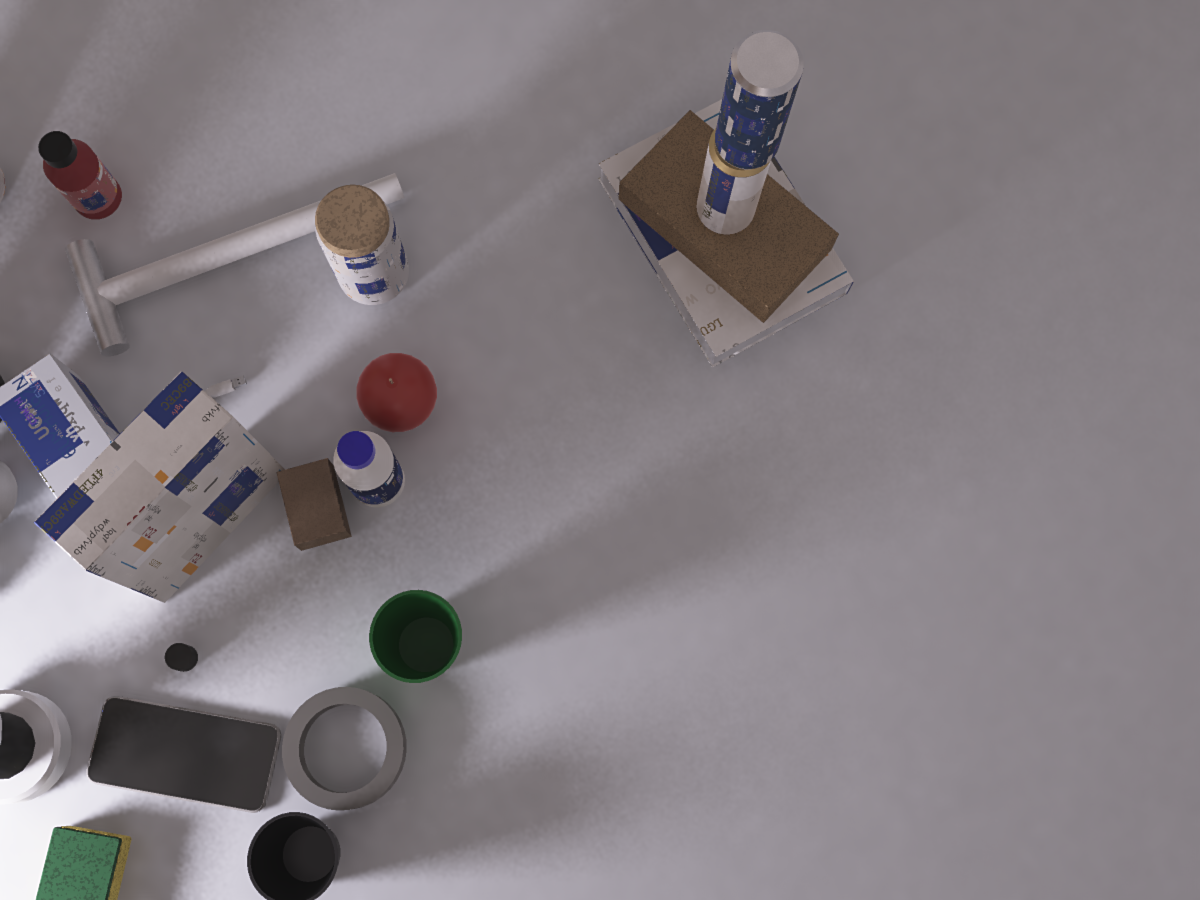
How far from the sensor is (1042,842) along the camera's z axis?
1.23 metres

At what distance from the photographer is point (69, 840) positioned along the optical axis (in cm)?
119.0

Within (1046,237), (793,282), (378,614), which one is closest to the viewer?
(378,614)

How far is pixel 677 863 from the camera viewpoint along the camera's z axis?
1.22 metres

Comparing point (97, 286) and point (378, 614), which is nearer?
point (378, 614)

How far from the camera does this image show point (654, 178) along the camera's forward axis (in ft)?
4.21

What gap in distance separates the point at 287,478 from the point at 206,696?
0.21 metres

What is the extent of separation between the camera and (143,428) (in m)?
1.09

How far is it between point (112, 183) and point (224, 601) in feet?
1.35

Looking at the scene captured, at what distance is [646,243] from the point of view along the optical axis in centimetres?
132.3

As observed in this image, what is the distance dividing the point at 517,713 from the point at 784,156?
0.59 meters

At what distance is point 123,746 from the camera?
1.23m

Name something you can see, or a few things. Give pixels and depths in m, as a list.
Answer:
- cup (293,857): 1.217 m
- bottle (369,468): 1.184 m

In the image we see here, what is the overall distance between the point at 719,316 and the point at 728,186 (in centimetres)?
16.3

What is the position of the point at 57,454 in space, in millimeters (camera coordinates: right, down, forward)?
(-471, 4, 1221)

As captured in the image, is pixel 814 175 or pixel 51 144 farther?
pixel 814 175

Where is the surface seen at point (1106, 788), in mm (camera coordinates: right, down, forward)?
(447, 299, 1243)

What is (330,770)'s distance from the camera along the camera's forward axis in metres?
1.24
